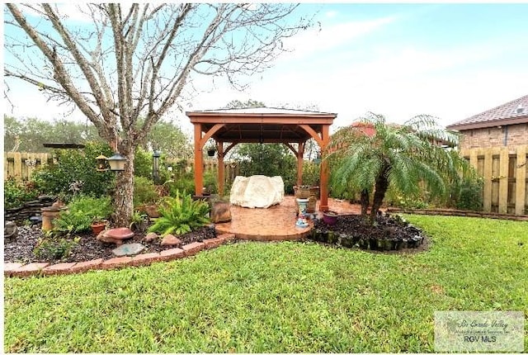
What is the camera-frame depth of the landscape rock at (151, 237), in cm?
438.7
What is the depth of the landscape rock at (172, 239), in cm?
425.0
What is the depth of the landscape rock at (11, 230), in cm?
450.4
